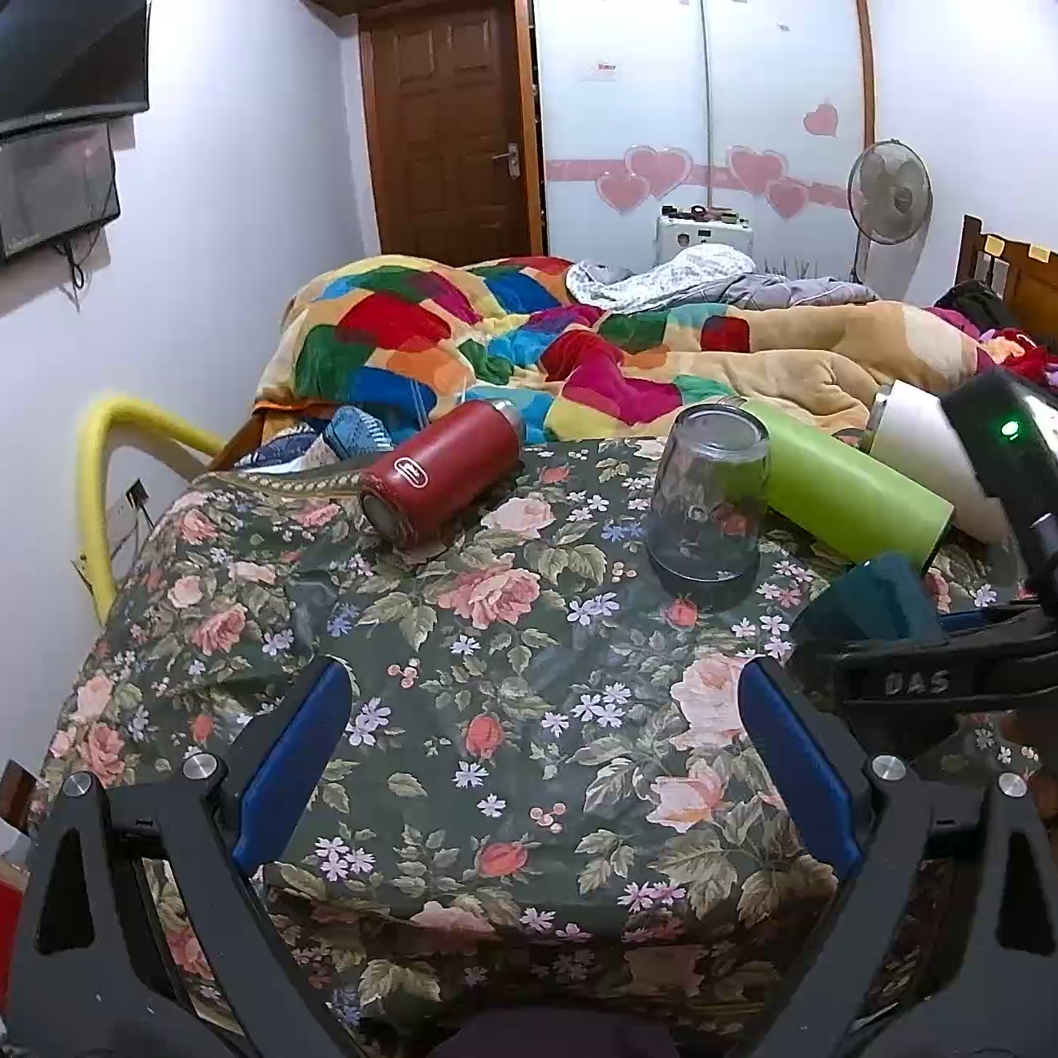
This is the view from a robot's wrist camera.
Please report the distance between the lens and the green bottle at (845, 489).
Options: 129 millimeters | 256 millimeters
256 millimeters
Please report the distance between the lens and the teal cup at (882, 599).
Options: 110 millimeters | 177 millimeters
177 millimeters
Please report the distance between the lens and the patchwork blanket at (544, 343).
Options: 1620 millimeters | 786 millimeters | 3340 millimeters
786 millimeters
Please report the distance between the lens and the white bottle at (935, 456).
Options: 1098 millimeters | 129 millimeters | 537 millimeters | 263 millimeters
263 millimeters
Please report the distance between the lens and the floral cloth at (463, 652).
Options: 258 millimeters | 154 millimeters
258 millimeters
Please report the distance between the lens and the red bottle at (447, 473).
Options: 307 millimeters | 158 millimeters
307 millimeters
